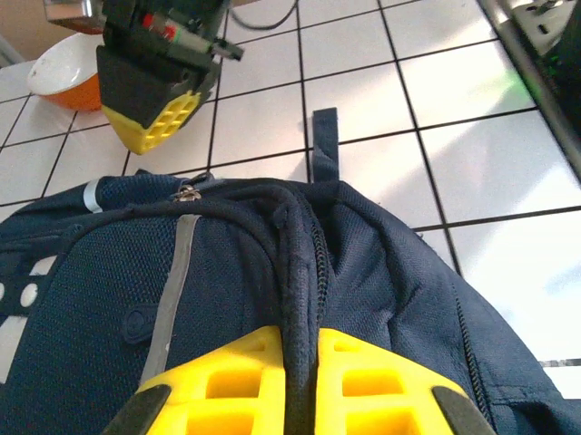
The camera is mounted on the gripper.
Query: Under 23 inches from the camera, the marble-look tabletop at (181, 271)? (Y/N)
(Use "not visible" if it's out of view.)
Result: not visible
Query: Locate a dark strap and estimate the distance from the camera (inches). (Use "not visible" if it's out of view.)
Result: (324, 136), 13.4 inches
